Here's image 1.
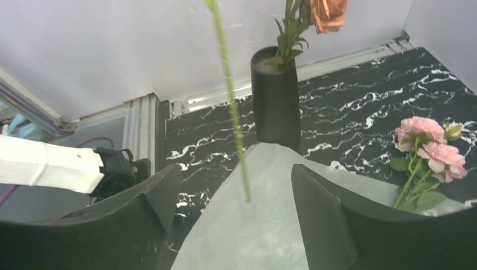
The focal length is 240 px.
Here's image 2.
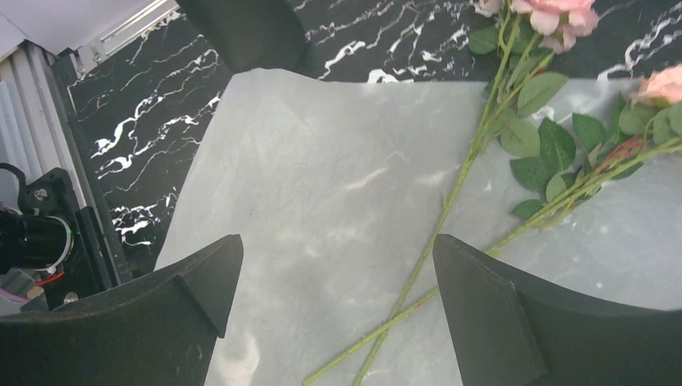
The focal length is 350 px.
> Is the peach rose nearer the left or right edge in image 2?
right
